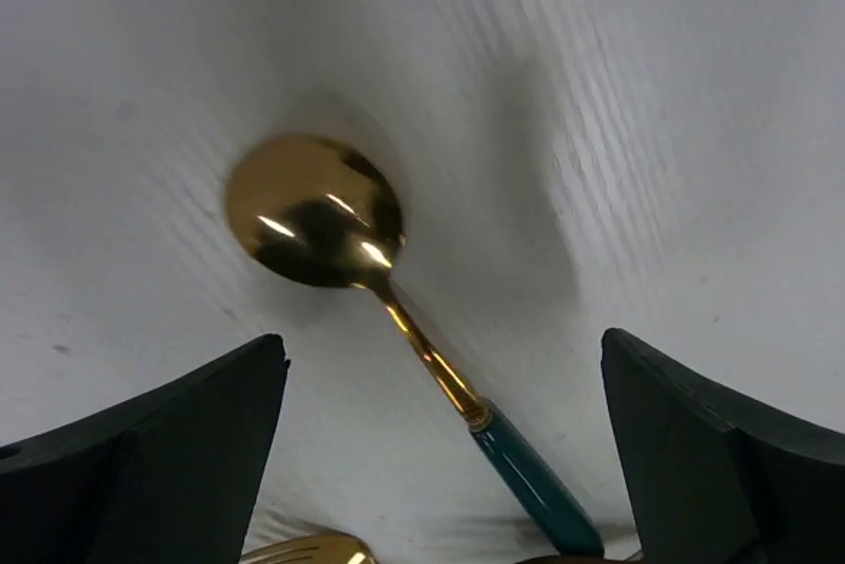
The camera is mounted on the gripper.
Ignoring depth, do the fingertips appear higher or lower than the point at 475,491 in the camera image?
higher
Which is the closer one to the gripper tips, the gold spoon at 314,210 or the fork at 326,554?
the gold spoon
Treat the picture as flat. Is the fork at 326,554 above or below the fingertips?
below
